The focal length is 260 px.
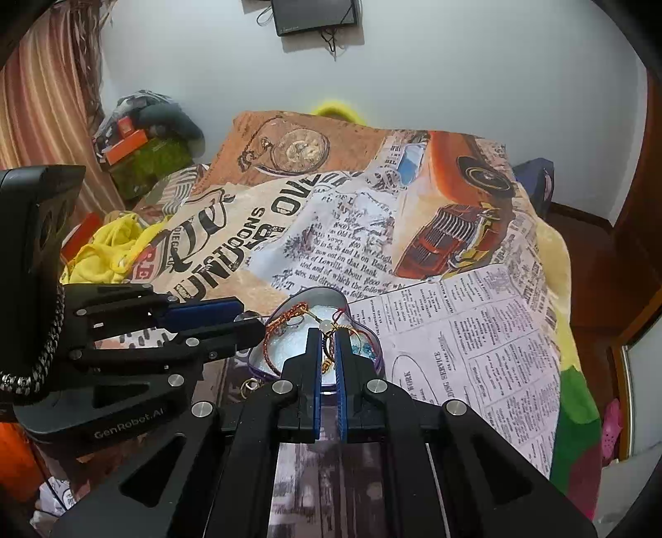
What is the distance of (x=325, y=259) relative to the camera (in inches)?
11.06

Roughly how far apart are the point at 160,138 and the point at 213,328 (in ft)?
5.458

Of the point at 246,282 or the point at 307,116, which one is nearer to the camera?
the point at 246,282

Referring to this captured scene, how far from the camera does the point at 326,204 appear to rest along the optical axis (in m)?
0.309

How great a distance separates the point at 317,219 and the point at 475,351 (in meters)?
0.224

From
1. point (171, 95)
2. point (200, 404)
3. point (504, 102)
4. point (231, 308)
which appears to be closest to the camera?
point (200, 404)

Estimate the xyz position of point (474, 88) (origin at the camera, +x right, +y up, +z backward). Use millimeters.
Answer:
(743, 904, -836)

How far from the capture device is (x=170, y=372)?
0.092 meters

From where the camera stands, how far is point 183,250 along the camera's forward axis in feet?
1.121

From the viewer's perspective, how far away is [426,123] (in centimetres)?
107.4

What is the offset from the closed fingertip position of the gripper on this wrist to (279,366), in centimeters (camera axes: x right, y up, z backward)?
(-3.4, -3.4, -5.5)

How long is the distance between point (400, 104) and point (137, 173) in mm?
1531

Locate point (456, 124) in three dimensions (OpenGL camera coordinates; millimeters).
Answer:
(688, 767, -1016)

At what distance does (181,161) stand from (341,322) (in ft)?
5.719

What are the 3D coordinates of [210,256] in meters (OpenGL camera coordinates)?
(-0.142, 0.022, -0.302)

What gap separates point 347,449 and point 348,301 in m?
0.143

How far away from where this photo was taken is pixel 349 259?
27.4 cm

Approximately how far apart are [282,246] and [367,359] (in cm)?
20.4

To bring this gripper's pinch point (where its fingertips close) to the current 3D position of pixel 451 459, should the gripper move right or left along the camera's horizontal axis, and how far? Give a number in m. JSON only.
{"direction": "right", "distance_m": 0.034}

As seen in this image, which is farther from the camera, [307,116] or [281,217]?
[307,116]

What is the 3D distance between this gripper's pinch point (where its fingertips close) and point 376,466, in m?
0.099

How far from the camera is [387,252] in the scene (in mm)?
275

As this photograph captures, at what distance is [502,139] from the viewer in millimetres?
974

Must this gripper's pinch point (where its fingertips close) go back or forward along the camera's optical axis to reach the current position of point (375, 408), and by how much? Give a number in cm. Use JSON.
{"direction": "back", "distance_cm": 5.7}

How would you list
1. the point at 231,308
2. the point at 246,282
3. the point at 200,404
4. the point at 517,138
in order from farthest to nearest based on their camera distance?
the point at 517,138
the point at 246,282
the point at 231,308
the point at 200,404

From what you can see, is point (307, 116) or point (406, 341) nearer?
point (406, 341)

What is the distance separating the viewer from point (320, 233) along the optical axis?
0.302 metres
